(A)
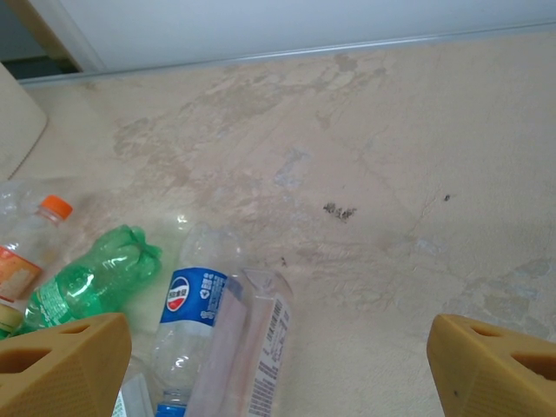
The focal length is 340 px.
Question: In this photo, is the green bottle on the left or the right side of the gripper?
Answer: Left

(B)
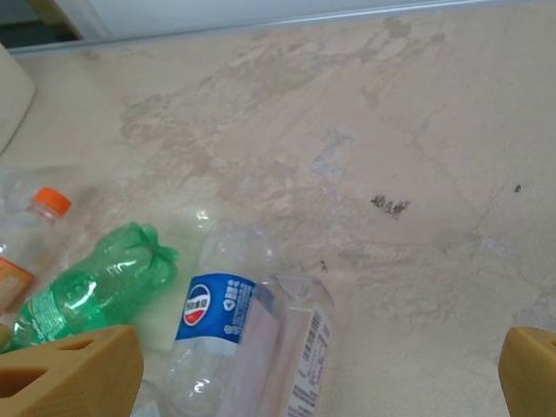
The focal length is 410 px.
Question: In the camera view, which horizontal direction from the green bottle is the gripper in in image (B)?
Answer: Right

